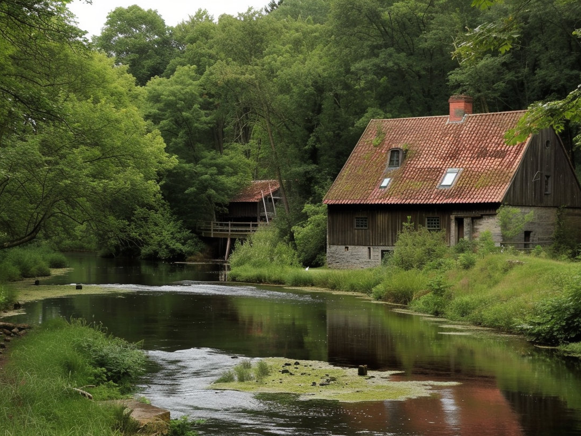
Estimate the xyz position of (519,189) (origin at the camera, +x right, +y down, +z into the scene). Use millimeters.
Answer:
(9996, -1225, 34395)

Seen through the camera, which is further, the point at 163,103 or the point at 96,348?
the point at 163,103

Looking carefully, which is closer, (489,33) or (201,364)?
(489,33)

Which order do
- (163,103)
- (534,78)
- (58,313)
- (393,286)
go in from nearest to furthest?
(58,313)
(393,286)
(534,78)
(163,103)

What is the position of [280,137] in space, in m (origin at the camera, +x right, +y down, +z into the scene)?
(-0.62, -5.09, 49.37)

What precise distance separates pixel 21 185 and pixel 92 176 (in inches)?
367

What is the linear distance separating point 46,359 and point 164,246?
146 ft

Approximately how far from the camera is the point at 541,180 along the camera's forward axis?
35.7 m

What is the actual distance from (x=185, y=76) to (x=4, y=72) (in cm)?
4252

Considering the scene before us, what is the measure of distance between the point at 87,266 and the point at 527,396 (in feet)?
132

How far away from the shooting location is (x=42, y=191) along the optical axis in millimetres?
19170

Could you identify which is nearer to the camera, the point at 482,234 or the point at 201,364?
the point at 201,364

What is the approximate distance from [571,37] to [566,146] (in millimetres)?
6385

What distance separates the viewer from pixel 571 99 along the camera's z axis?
9.59 metres

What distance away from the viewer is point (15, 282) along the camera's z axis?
118ft

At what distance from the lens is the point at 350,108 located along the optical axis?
4759cm

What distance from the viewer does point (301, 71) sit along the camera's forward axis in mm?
46632

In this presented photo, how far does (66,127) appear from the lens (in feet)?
48.9

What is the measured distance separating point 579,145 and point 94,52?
110 feet

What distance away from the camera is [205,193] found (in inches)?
2311

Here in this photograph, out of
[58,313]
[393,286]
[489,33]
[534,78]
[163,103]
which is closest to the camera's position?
[489,33]

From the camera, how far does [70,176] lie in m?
19.6

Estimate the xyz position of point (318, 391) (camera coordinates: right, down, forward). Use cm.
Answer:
(50, 309, 1399)
